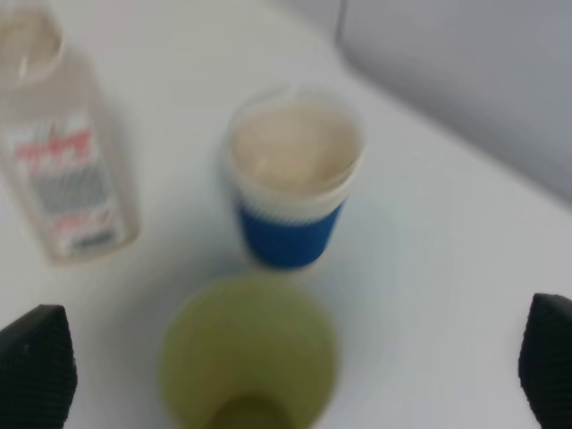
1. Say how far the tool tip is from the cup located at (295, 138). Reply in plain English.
9.4 inches away.
